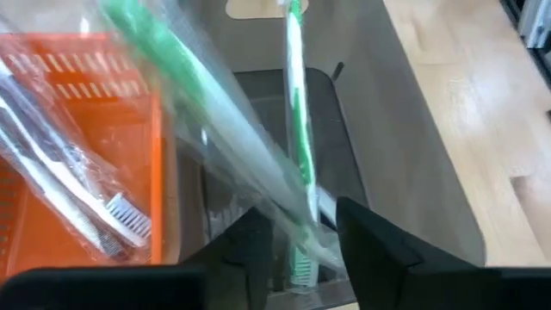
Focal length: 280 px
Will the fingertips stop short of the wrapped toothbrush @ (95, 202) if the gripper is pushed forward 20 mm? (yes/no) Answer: Yes.
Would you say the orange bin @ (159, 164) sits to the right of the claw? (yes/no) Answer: No.
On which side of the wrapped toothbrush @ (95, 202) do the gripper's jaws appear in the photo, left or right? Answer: Right.
